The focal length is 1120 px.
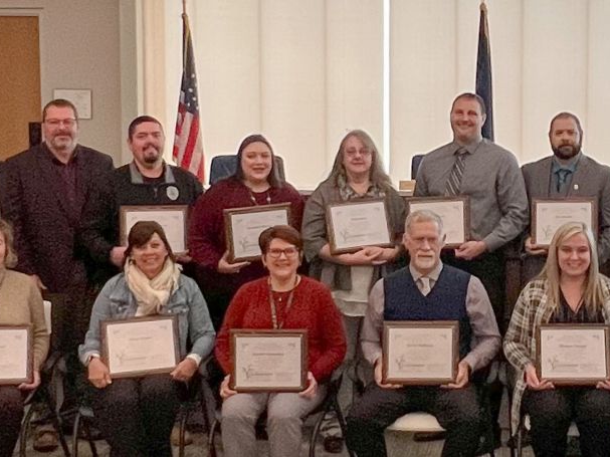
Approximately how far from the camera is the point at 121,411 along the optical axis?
174 inches

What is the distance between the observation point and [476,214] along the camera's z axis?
4.97 m

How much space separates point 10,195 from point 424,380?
207 cm

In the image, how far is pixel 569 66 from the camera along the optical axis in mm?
7659

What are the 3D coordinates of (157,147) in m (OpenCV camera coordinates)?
(-0.64, -0.36, 5.12)

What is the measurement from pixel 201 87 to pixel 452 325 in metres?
4.20

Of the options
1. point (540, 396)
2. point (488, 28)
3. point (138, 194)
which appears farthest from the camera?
point (488, 28)

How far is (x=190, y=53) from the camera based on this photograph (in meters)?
7.39

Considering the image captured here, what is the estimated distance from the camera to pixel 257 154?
494cm

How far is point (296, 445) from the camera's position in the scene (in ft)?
14.1

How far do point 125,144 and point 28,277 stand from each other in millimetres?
3518

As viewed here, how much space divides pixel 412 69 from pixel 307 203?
122 inches

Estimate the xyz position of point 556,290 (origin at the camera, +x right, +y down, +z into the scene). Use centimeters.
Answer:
(98, 24, 430)

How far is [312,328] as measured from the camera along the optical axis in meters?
4.44

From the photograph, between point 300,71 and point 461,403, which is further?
point 300,71

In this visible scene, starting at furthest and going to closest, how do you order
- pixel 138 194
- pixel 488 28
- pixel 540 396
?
pixel 488 28 > pixel 138 194 > pixel 540 396

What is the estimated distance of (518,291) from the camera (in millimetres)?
5164

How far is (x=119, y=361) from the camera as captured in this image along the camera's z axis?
4494mm

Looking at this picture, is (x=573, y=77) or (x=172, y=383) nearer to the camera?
(x=172, y=383)

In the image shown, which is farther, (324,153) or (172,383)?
(324,153)

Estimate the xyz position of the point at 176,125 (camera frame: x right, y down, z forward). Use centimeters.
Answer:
(-81, -66, 737)

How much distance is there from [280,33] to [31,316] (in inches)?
148

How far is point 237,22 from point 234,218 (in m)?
3.36
